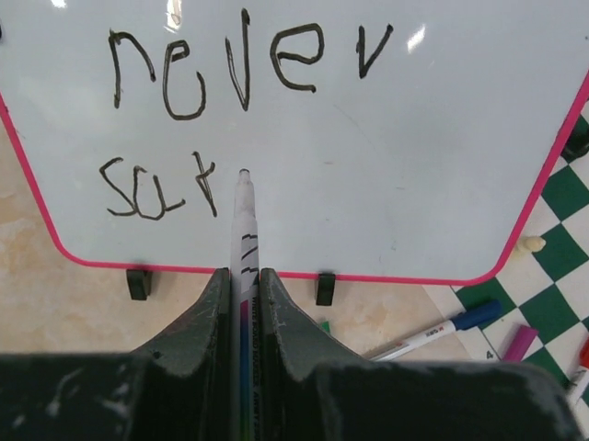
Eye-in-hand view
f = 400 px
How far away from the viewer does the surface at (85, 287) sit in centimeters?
I'd say 33.5 centimetres.

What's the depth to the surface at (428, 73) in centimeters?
It's 22.6 centimetres away.

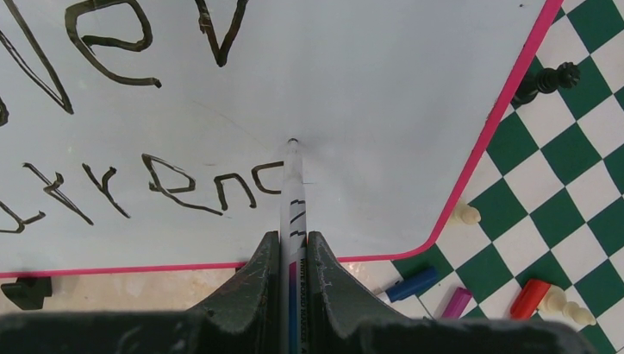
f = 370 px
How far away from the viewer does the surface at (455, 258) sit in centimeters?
I'd say 29.6 centimetres.

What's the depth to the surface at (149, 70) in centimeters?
It's 14.4 centimetres away.

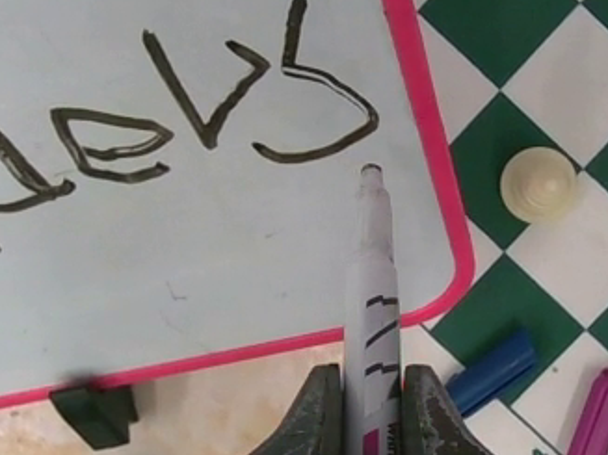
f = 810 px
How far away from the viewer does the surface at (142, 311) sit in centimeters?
I'd say 24.0 centimetres.

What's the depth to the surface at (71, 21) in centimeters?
It's 17.0 centimetres away.

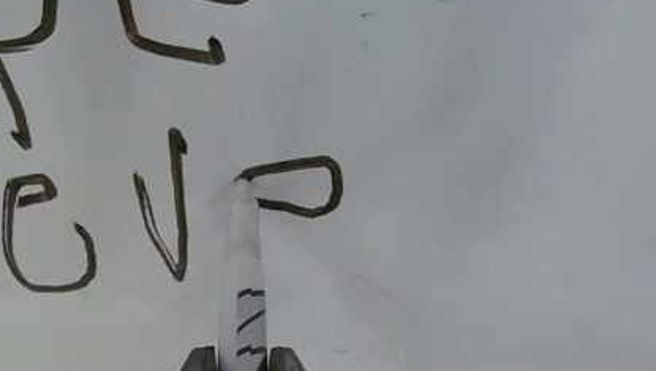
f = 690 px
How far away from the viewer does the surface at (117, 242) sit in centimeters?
I'd say 18.7 centimetres.

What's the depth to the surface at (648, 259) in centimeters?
It's 20.5 centimetres away.

